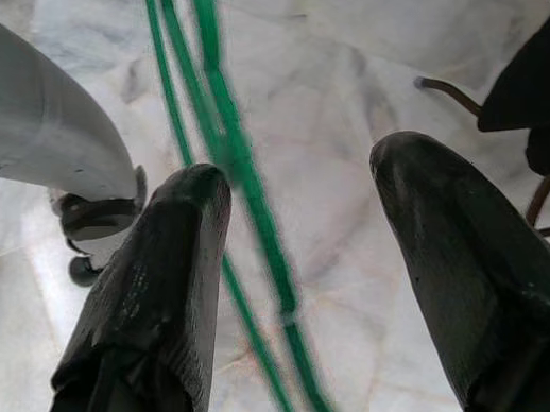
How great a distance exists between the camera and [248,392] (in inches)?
28.83

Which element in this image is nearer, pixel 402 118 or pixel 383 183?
pixel 383 183

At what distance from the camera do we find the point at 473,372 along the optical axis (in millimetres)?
70

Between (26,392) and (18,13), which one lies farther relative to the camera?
(18,13)

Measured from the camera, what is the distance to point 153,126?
0.90m

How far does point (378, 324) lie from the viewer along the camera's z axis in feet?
2.65

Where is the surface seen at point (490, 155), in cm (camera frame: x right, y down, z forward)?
(48.5, -11.4, 97.5)

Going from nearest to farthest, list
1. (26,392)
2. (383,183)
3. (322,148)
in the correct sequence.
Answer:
(383,183)
(26,392)
(322,148)

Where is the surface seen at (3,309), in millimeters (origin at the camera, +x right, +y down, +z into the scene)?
(-483, 184, 750)

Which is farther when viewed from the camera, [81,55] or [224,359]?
[81,55]

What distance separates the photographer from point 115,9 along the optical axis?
1.00m

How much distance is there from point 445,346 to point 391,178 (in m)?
0.03

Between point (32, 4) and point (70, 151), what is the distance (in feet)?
2.90

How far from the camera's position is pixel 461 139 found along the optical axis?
0.98 metres

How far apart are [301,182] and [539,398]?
839mm

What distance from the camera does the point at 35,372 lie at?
0.72 m

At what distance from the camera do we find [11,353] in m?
0.73

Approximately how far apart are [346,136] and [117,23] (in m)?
0.59

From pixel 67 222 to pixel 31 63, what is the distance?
0.17 meters

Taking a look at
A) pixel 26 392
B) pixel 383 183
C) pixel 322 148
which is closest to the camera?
pixel 383 183

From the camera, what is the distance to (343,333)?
0.79m

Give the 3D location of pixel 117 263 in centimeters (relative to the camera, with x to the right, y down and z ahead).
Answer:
(-2.6, 1.0, 7.0)

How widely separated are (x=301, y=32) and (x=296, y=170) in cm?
38.7
